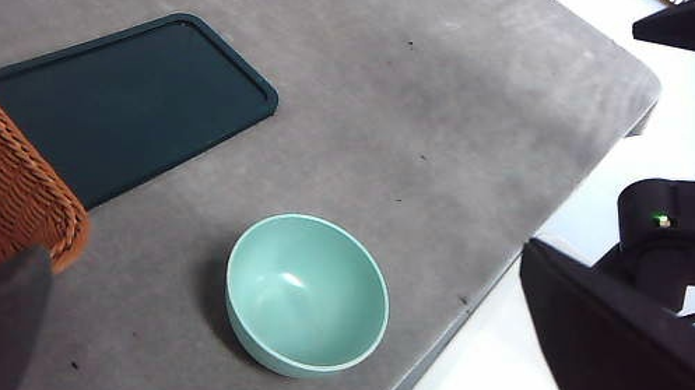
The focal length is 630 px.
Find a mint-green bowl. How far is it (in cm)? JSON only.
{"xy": [308, 305], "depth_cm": 48.6}
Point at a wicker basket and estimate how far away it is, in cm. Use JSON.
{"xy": [9, 200], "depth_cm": 44.7}
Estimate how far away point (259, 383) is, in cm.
44.4
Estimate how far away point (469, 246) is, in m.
0.59
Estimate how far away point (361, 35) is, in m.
0.78
